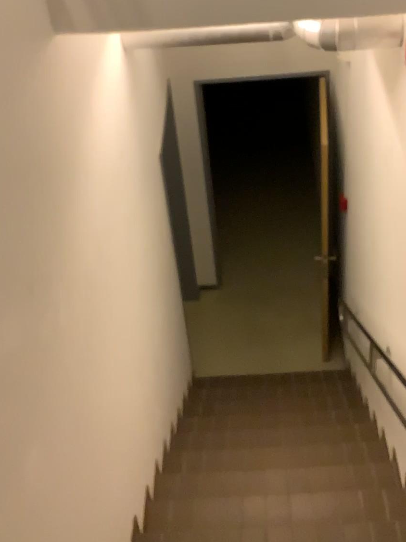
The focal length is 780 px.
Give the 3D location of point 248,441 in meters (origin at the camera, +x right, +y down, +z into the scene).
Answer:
(0.25, 0.93, 4.29)

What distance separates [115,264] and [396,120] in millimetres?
1325

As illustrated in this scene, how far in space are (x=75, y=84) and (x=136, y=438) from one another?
155cm

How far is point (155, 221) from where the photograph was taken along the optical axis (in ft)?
15.0

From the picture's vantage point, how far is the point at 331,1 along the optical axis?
233 cm

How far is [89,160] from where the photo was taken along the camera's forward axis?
9.52 feet

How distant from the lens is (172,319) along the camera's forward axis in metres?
4.88

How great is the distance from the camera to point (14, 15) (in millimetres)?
2055

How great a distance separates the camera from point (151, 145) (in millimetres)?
4547

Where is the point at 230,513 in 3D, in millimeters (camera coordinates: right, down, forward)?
(119, 1024, 3361)

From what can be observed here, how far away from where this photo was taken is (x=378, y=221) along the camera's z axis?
3.85 metres

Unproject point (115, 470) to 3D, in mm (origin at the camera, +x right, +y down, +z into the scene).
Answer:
(-325, 741, 2978)

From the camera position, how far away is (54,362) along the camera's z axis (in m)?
2.23

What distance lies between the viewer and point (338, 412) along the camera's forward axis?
15.6 ft
